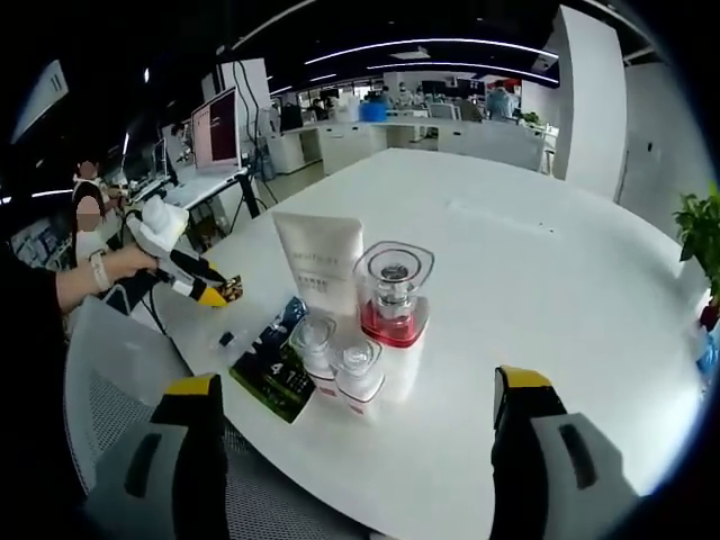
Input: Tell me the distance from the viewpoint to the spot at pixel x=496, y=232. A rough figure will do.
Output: 42 cm
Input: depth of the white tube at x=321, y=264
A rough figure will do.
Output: 14 cm
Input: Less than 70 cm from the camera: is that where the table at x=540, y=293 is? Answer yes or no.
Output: yes
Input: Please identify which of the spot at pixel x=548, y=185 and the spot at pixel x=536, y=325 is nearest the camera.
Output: the spot at pixel x=536, y=325
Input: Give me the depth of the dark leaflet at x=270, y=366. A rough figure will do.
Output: 25 cm
